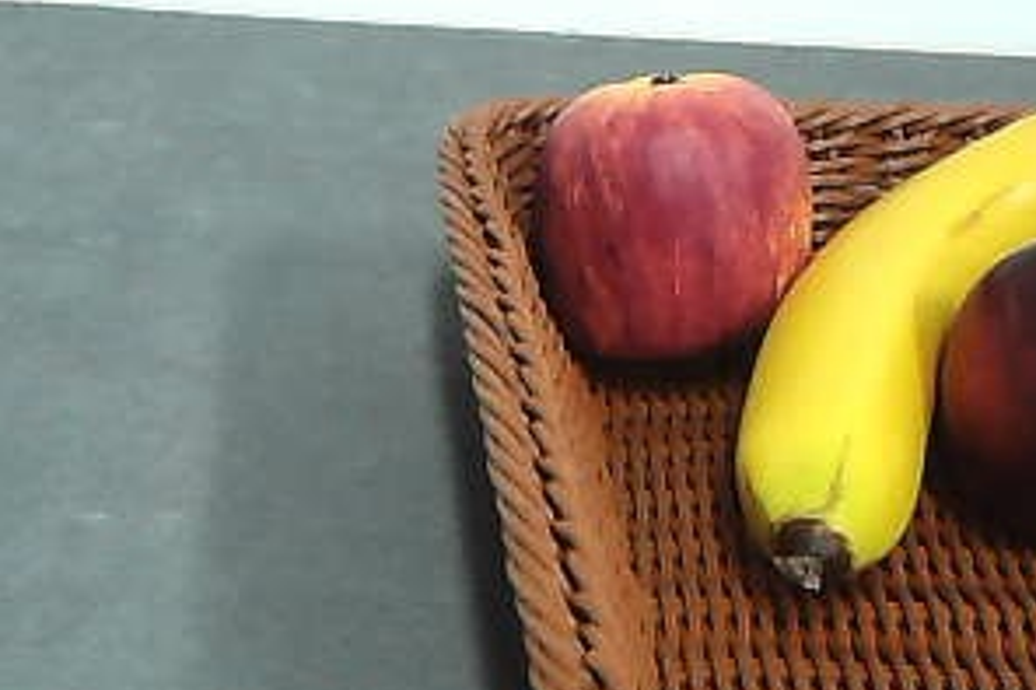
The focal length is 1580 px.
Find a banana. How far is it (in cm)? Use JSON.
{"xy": [834, 432], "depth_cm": 32.0}
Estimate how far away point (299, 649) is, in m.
0.326
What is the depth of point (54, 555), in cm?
35.1
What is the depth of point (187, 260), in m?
0.481
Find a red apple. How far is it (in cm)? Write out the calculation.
Position in the image: (677, 187)
Opposite edges: (673, 75), (673, 359)
Apparent size = 359 - 75 = 284 px
True size ≈ 6.7 cm
Distance from the camera = focal length * true size / apparent size = 1580 * 6.7 / 284 = 37.3 cm
